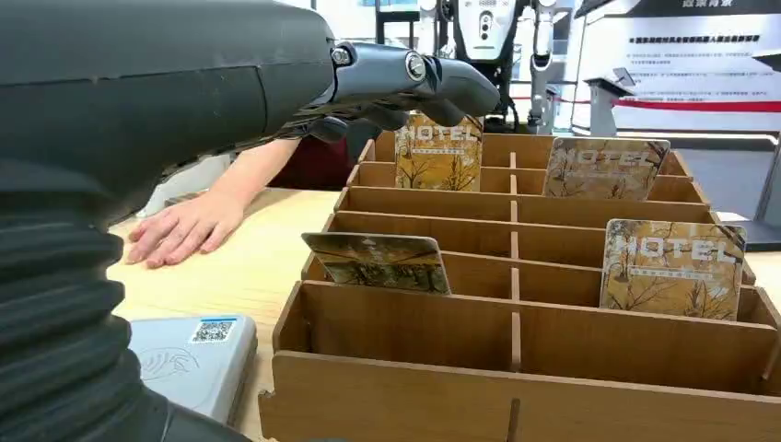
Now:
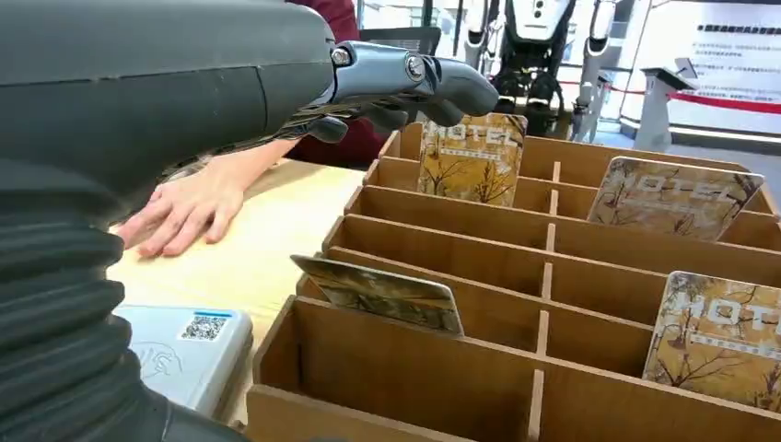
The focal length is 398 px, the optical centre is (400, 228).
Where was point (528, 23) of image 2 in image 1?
[476, 45]
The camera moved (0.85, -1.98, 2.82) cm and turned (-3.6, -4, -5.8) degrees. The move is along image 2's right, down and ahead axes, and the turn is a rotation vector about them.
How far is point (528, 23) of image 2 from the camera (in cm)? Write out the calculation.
In image 1: (476, 45)
Lens distortion: small
With the camera's turn undone = (476, 45) rotated by (3.6, 4, 5.8) degrees = (529, 21)
Shift in y = 21 − 23 = -2 px, too small to triangulate
Estimated depth ≈ 166.9 cm
